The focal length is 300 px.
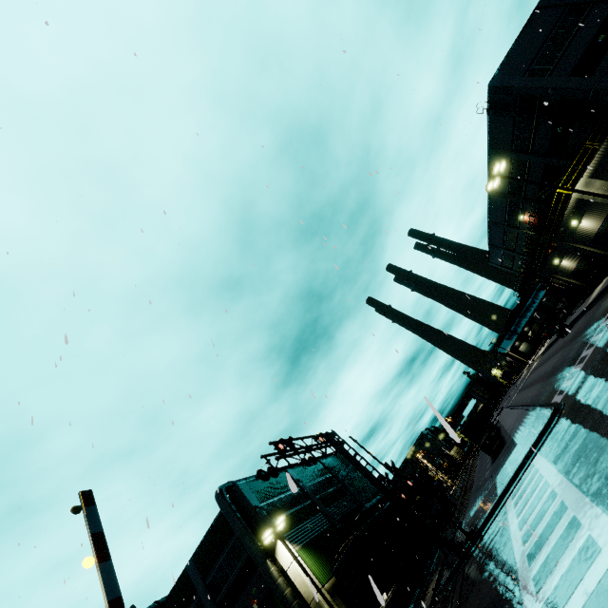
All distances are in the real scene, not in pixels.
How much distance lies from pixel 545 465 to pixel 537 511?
9.53 feet

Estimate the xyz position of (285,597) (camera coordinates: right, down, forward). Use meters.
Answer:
(-1.30, 20.53, 21.30)

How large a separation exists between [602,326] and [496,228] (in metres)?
34.9

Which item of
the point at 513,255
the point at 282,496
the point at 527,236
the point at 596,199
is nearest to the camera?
the point at 596,199

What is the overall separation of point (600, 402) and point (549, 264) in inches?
1138

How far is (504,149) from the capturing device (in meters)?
32.6

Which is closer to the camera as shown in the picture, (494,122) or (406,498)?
(406,498)

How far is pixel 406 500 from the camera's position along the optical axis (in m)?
17.0

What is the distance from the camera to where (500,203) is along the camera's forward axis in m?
41.5

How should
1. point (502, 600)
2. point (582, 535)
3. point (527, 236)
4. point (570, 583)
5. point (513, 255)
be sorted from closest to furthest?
point (570, 583), point (582, 535), point (502, 600), point (527, 236), point (513, 255)

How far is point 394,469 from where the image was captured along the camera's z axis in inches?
701

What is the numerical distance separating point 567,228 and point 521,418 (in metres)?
16.6

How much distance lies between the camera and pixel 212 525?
27.4 m

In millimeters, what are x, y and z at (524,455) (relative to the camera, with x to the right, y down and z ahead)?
(10802, 7410, 14867)

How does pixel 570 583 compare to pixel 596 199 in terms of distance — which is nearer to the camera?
pixel 570 583

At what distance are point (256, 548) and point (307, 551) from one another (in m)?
4.39

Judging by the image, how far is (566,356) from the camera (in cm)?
2442

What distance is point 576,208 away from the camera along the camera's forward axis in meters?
23.4

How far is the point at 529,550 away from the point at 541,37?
37188 mm

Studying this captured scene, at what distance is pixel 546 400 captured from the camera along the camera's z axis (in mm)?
20875

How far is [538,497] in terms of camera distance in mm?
10500

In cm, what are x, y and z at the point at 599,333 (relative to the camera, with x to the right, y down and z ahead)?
(1684, 170, 1730)

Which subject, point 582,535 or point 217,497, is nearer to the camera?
point 582,535
